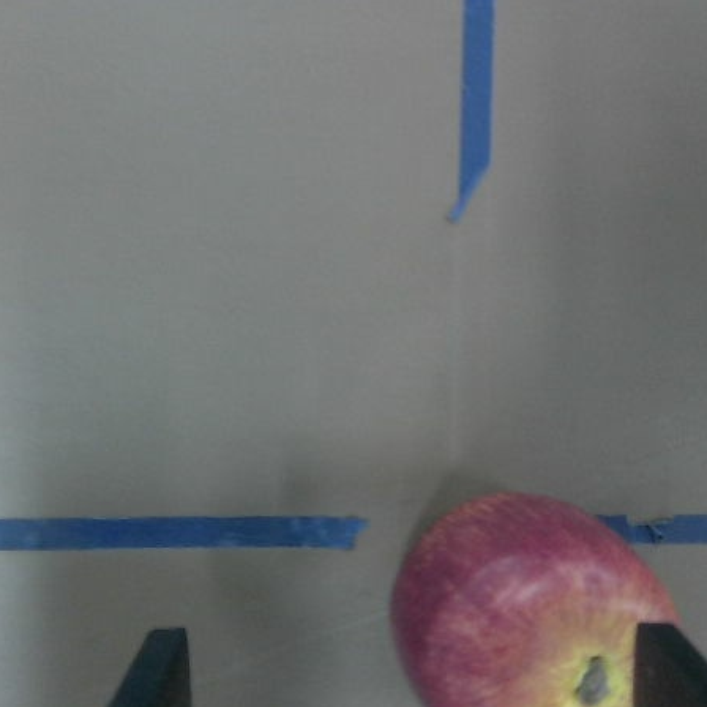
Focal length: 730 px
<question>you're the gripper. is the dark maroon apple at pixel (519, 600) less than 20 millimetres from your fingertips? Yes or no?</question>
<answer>no</answer>
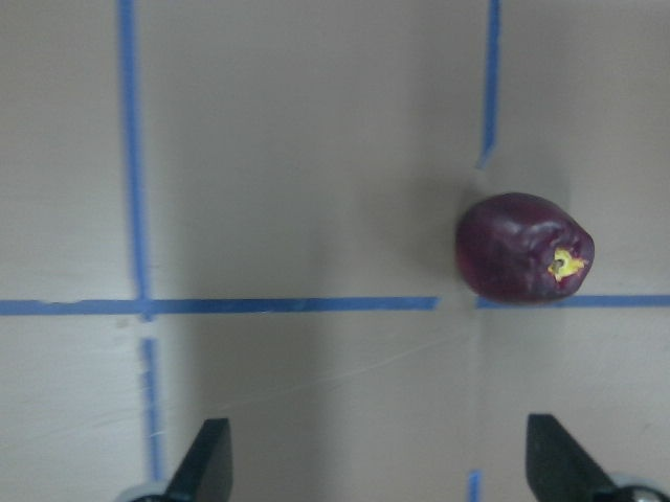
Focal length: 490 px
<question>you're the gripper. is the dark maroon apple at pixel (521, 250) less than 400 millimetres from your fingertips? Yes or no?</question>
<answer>yes</answer>
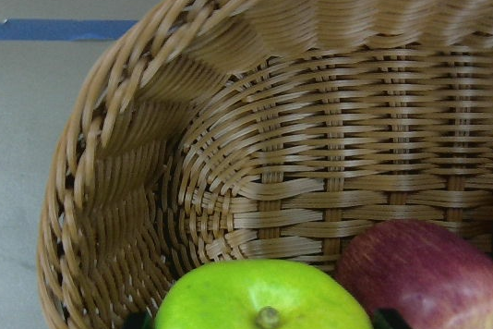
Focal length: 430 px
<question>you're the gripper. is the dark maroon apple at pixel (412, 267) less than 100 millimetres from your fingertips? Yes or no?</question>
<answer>yes</answer>
